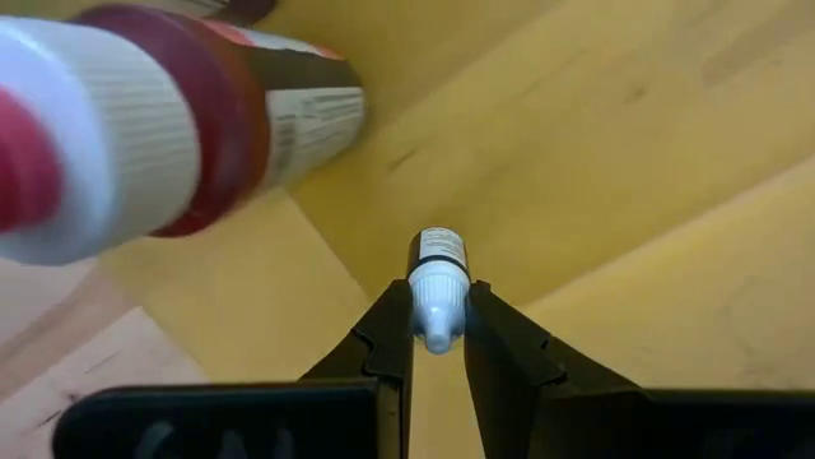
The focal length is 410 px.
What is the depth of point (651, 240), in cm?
13.5
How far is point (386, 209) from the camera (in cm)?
14.4
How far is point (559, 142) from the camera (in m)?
0.129
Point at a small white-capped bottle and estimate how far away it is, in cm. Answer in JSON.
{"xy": [436, 283], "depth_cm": 10.0}
